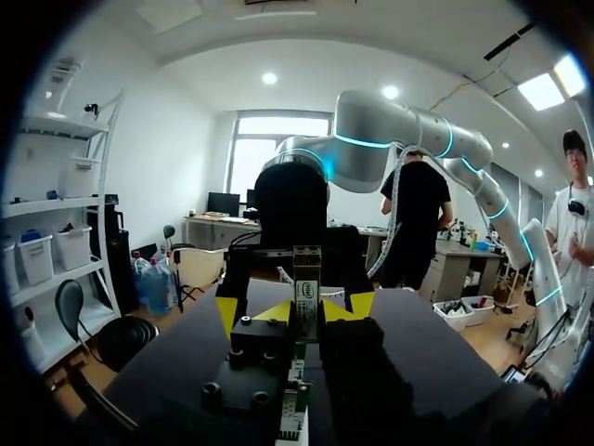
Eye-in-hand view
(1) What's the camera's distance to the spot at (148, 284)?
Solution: 120.7cm.
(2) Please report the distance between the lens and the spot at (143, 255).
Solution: 160.5cm.
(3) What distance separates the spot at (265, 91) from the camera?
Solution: 222.9cm.
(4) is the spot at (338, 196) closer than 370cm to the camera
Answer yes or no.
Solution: Yes.
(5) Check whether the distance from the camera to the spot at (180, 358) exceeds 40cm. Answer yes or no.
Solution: No.
